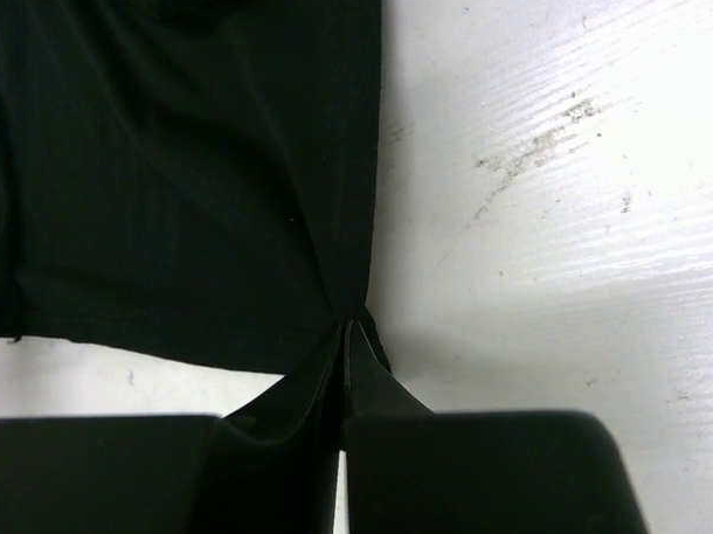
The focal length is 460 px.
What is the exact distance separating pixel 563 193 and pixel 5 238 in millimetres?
347

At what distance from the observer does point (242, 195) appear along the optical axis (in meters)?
0.214

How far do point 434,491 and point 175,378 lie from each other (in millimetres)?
261

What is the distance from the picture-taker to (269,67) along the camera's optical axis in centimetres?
20.2

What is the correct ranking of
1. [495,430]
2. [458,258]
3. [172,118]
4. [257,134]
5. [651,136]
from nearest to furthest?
[495,430]
[651,136]
[458,258]
[257,134]
[172,118]

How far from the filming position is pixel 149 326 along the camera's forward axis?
0.262 metres

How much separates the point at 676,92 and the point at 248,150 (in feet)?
0.549

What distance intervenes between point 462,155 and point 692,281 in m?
0.086

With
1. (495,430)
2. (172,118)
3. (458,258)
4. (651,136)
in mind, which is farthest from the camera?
(172,118)

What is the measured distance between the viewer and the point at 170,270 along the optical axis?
250mm

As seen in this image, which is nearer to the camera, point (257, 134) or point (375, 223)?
point (375, 223)

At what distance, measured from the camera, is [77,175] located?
0.924 feet

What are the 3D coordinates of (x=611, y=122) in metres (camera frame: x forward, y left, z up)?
(0.148, -0.083, 0.047)

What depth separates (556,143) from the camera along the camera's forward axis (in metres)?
0.156

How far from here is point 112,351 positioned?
29.0 cm

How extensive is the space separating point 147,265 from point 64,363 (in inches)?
4.93

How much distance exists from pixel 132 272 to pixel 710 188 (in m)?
0.270

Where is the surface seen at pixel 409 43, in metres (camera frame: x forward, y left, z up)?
(0.177, -0.021, 0.086)

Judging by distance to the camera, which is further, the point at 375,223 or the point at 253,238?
the point at 253,238

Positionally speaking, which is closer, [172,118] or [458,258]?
[458,258]

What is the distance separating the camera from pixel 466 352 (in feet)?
0.586

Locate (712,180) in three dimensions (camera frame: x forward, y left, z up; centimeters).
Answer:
(13.7, -10.8, 2.6)

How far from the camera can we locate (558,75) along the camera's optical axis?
0.154m
